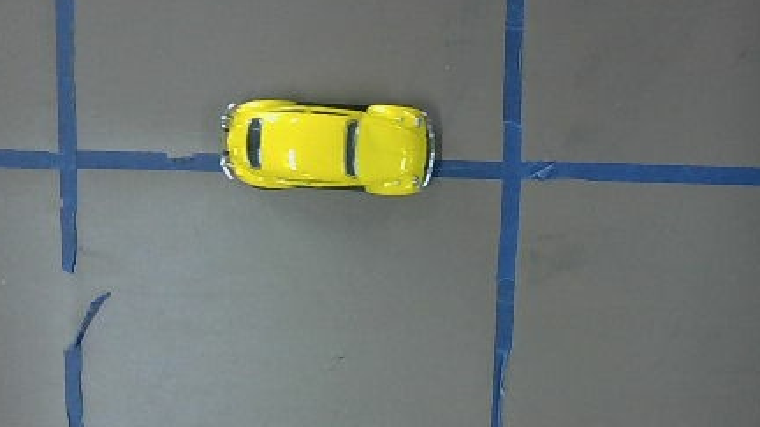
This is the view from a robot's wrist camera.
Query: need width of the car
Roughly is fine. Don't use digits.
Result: Four centimetres.
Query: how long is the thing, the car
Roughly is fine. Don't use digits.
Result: Eleven centimetres.
